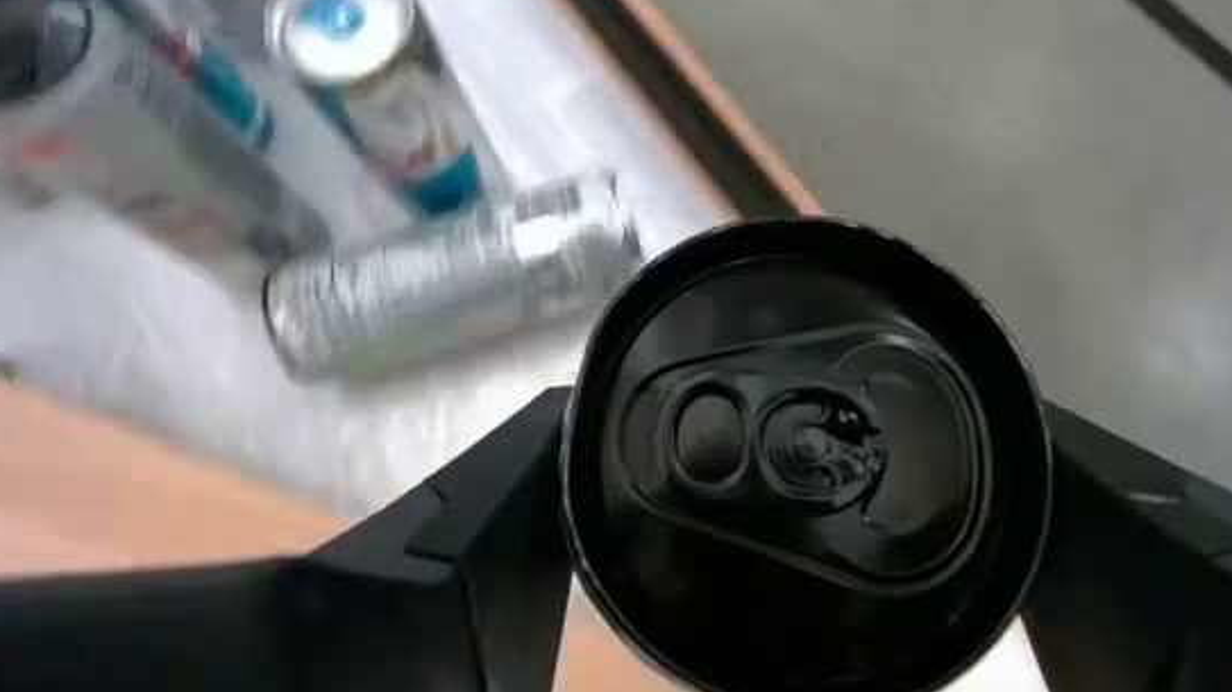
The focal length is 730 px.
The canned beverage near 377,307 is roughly 5.4 cm across.
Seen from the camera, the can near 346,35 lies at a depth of 25.4 cm.
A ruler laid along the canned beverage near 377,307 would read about 15.7 cm.
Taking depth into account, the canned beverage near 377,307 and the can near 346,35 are 10.8 cm apart.
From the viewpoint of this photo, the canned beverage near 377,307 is 30.3 cm away.
